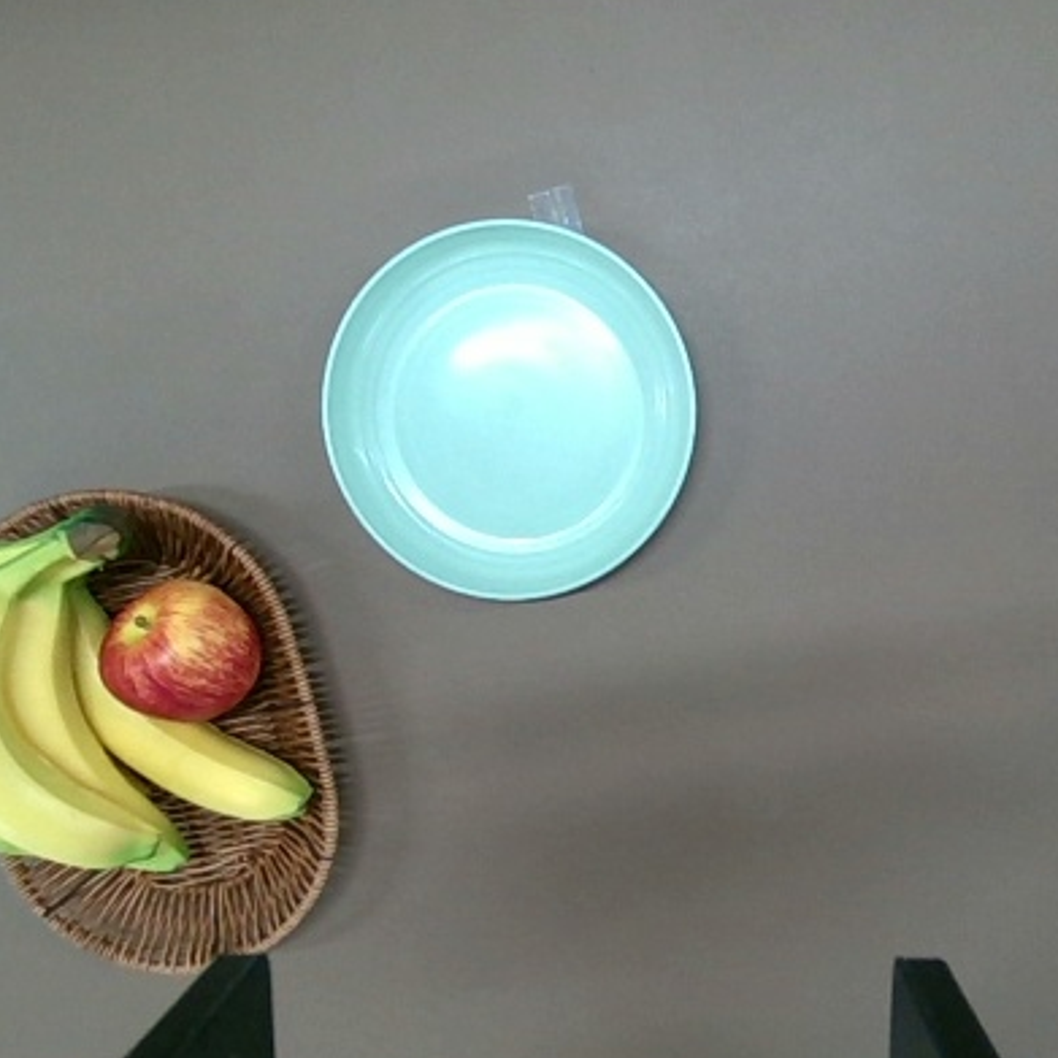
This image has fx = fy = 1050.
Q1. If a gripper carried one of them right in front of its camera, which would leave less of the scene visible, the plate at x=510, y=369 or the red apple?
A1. the plate

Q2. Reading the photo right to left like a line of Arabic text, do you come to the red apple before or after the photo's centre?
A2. after

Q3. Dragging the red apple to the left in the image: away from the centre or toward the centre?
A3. away from the centre

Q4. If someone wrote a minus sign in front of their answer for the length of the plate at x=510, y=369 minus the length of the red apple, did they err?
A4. yes

